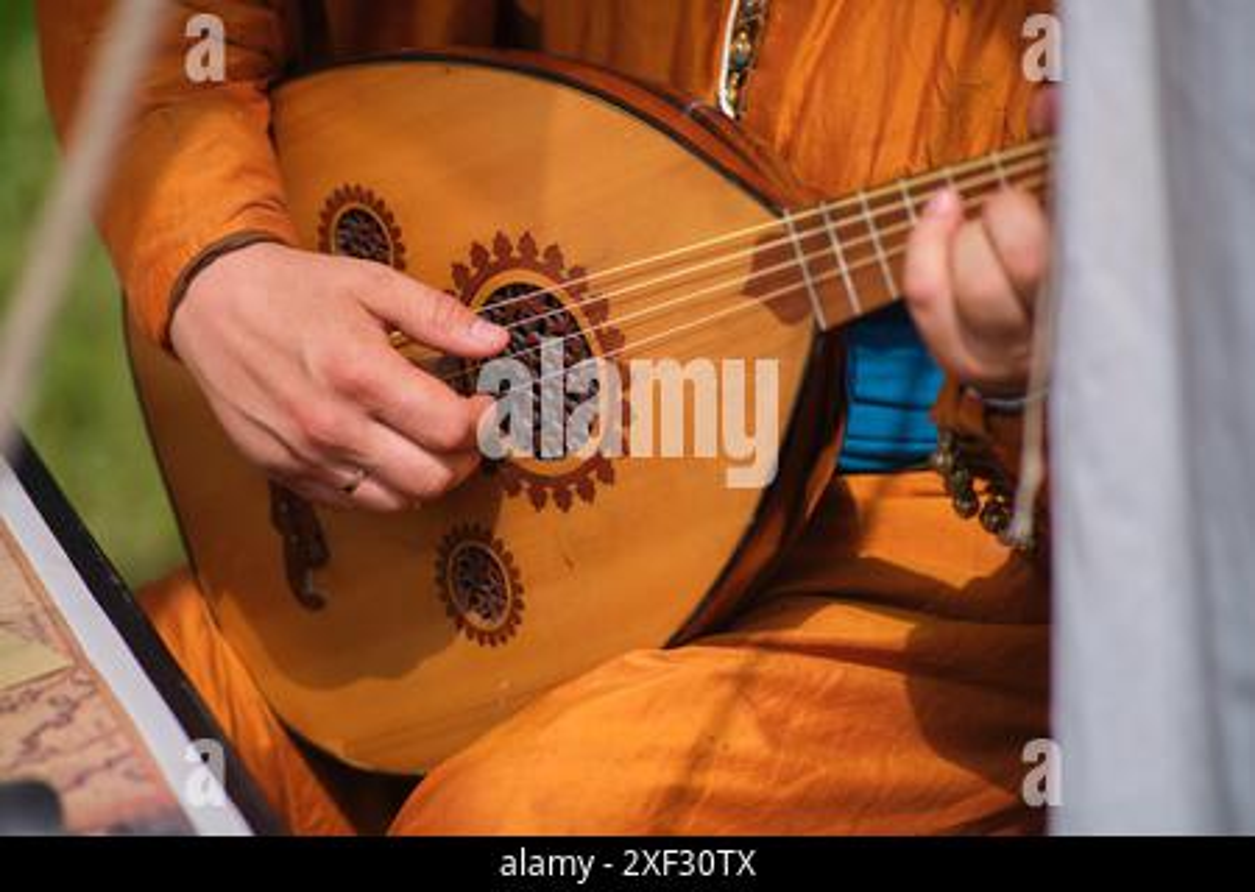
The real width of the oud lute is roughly 0.37m.
